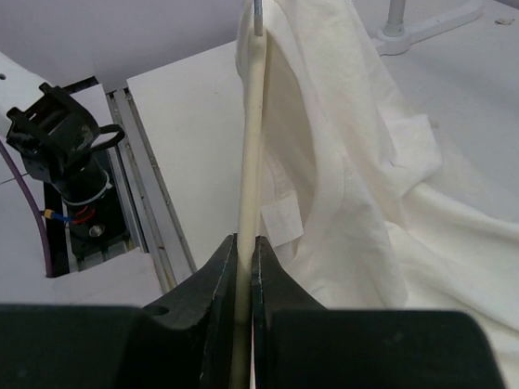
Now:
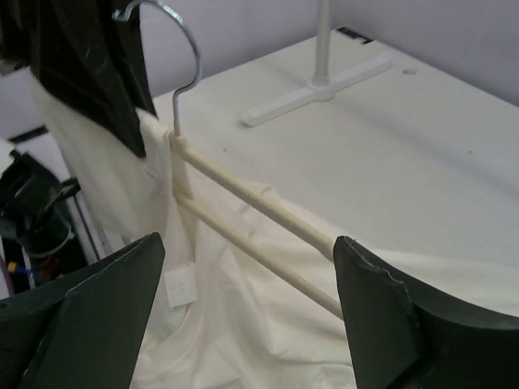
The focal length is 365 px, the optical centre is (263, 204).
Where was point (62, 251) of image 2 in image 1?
[99, 200]
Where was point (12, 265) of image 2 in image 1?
[48, 212]
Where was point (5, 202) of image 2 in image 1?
[38, 141]
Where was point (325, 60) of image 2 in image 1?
[401, 4]
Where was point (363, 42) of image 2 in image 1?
out of view
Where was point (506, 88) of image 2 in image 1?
out of view
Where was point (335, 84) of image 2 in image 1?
[411, 35]
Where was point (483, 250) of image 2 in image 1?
out of view
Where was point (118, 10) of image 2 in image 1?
moved
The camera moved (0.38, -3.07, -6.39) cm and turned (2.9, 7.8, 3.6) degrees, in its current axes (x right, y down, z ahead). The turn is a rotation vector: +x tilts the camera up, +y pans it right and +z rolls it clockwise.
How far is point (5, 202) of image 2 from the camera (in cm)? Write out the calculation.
Same point in image 1: (38, 141)
Lens distortion: small
Without the rotation = (38, 141) rotated by (-2.9, -7.8, -3.6) degrees = (-39, 172)
Shift in x = -39 − 5 = -44 px
Pixels from centre = -39 − 263 = -302 px
Depth = (focal length × move right − pixels from centre × move ahead) / shift = (365 × 0.38 − (-302) × (-6.39)) / (-44) = (138.7 − 1929.78) / (-44) = -1791.08 / (-44) = 40.7 cm
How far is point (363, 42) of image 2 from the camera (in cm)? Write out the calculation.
Same point in image 1: out of view, so can't triangulate
Estimated depth ≈ 87.7 cm
